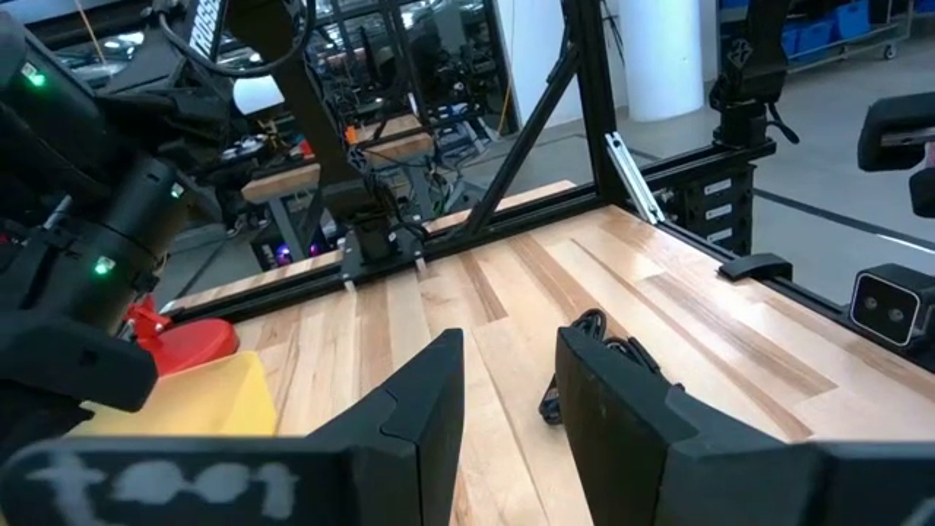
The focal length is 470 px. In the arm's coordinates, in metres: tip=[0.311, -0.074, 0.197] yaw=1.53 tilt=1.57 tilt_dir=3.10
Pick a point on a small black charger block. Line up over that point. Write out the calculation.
Small black charger block: at (894, 291)
Spot straight below the gripper: below the picture
Gap right in the picture ≈ 0.264 m
Gap up in the picture ≈ 0.210 m
Picture right, in the arm's axes = (cos(yaw), sin(yaw)) = (cos(1.53), sin(1.53)) = (0.041, 0.999)
Picture up, in the arm's axes = (-sin(yaw), cos(yaw)) = (-0.999, 0.041)
Move = gap right * picture right + gap up * picture up = 0.264 * (0.041, 0.999) + 0.210 * (-0.999, 0.041) = (-0.199, 0.272) m
Goal = tip + move = (0.311, -0.074) + (-0.199, 0.272) = (0.112, 0.198) m
Length of the move = sqrt((-0.199)^2 + 0.272^2) = 0.337 m
Already lined up (within 0.02 m)? 0.337 >= 0.02, so no
